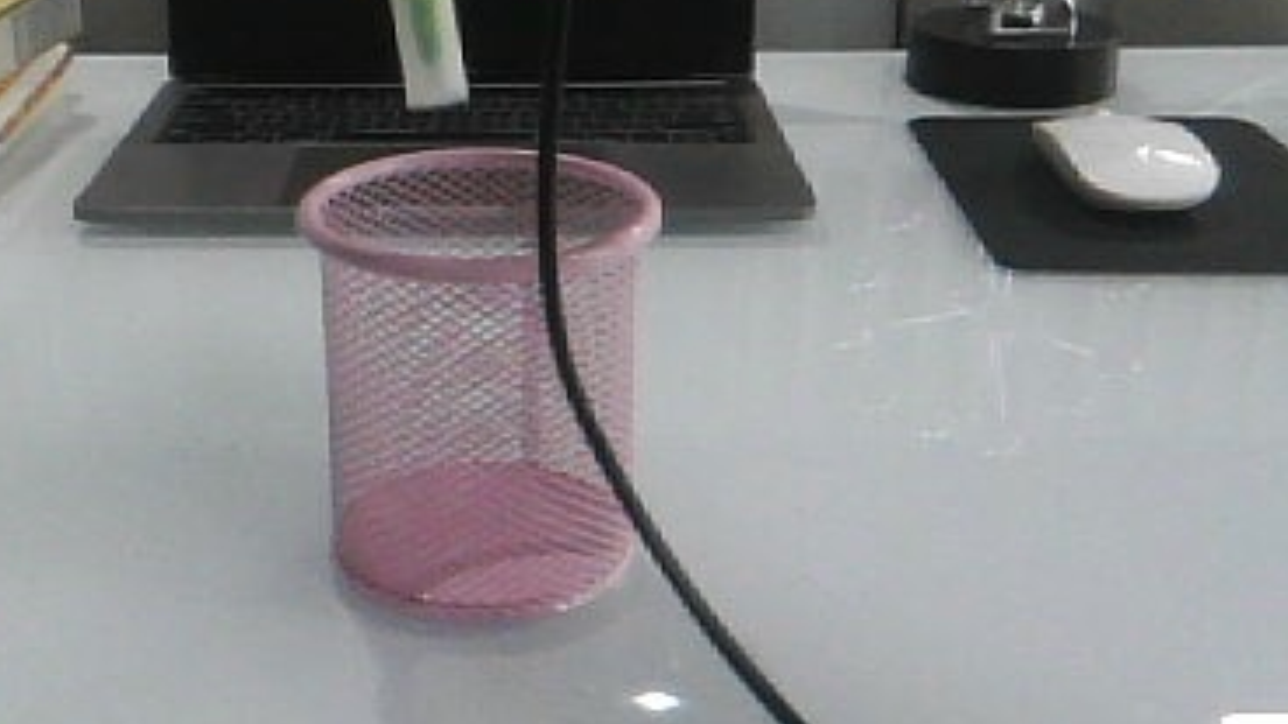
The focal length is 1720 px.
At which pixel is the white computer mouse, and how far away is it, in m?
(1107, 159), 0.703 m
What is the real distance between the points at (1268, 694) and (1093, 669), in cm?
3.9
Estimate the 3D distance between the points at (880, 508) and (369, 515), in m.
0.153
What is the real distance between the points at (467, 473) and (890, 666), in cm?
11.3
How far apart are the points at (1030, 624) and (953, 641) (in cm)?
2.4
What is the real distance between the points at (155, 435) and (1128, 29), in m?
0.764
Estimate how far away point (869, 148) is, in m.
0.816
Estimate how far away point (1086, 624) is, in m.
0.434
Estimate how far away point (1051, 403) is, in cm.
55.4
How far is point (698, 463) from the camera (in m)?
0.520
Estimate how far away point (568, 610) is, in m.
0.433
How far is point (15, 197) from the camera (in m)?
0.763
